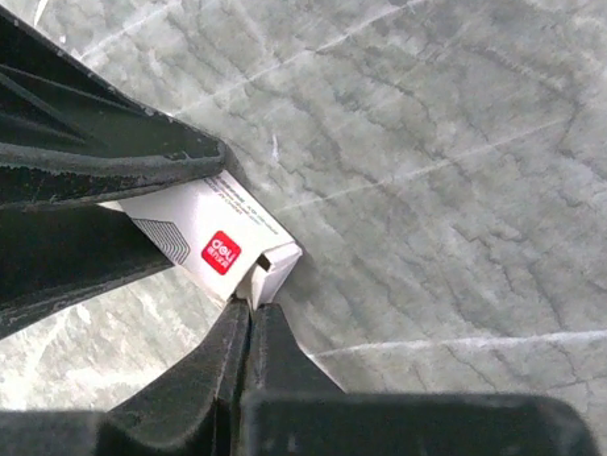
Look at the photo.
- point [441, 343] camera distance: 13.3 centimetres
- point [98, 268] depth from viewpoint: 14.2 centimetres
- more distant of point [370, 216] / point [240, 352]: point [370, 216]
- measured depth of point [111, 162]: 12.1 centimetres
